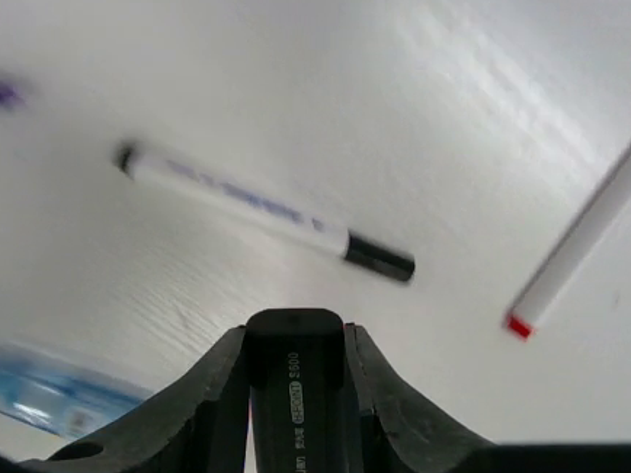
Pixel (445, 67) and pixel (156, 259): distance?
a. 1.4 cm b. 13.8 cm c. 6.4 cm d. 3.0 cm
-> b
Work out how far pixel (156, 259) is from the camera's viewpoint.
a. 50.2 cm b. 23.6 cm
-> b
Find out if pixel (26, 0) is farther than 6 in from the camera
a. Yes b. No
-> a
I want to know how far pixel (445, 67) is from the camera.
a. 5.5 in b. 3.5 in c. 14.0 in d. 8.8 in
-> d
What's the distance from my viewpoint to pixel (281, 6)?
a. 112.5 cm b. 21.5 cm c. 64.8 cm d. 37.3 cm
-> b
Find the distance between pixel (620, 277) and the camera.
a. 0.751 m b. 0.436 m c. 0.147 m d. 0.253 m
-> d
